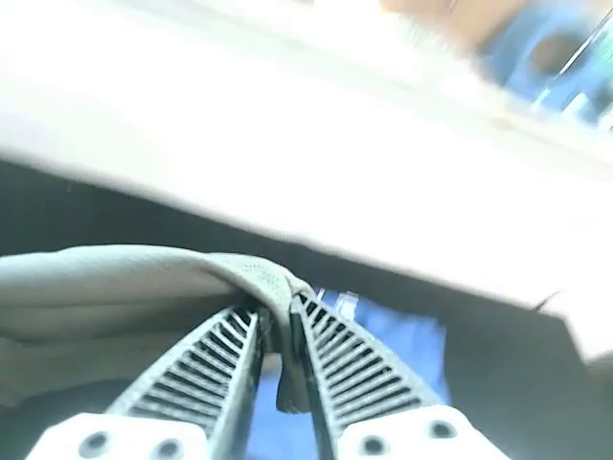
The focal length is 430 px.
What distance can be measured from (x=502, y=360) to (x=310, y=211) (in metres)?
0.30

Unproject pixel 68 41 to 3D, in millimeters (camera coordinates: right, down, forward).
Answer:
(-238, -181, 415)

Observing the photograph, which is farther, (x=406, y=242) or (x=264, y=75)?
(x=406, y=242)

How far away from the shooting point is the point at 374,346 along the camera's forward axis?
0.331 ft

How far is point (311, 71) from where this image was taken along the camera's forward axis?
1.387 feet

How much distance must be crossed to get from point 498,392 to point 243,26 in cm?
46.7

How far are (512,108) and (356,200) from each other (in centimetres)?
19.9

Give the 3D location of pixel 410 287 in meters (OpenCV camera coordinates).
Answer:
(0.119, 0.072, 0.546)

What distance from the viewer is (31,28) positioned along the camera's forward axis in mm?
406

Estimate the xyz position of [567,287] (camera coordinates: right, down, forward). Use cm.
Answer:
(36.1, 8.1, 62.3)

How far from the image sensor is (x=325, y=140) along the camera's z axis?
0.48 meters

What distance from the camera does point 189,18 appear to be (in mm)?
392

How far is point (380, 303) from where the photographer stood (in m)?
0.51

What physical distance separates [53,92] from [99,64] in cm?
6.8

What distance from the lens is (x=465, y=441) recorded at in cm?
7.4

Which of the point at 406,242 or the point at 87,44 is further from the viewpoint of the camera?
the point at 406,242

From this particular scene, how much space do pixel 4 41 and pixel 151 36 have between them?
0.491 feet

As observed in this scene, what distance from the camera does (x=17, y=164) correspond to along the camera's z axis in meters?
0.46

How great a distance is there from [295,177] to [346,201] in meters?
0.07

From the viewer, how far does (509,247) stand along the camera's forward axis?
1.883ft
